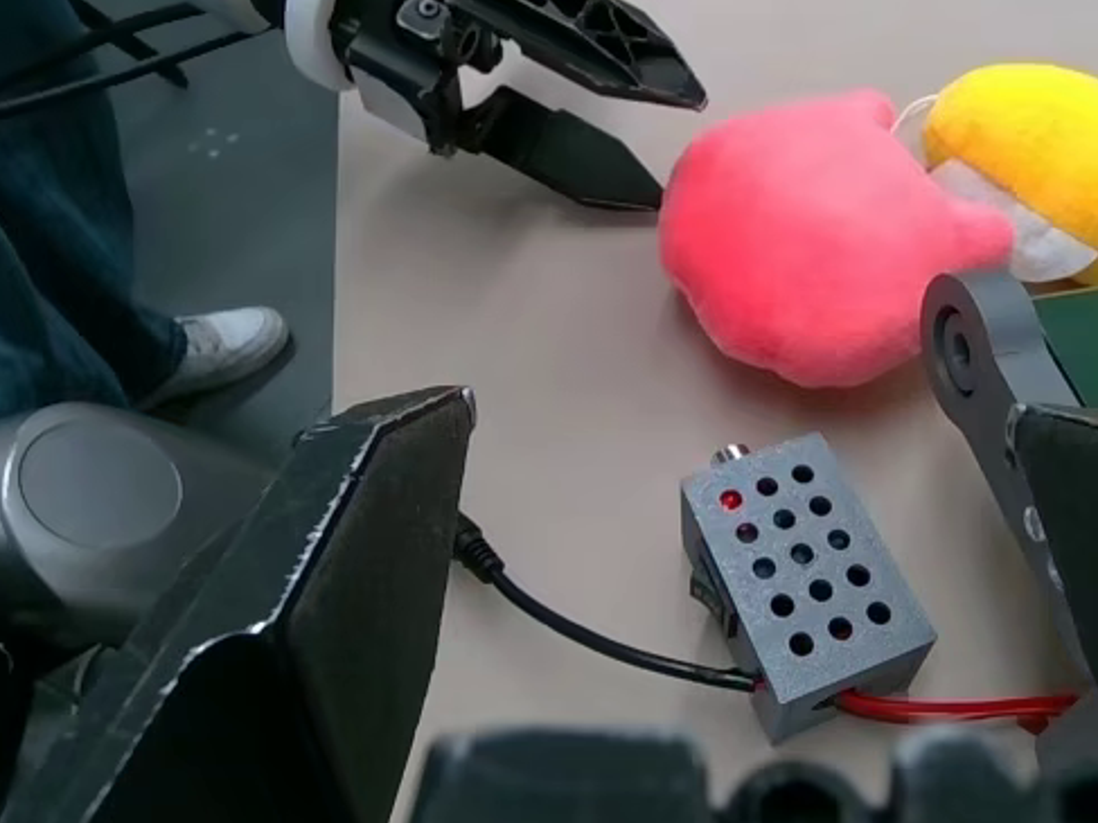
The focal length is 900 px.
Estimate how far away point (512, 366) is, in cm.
27.8
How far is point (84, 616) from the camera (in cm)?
31.4
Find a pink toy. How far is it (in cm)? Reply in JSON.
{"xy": [810, 231], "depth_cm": 24.4}
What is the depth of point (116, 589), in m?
0.318
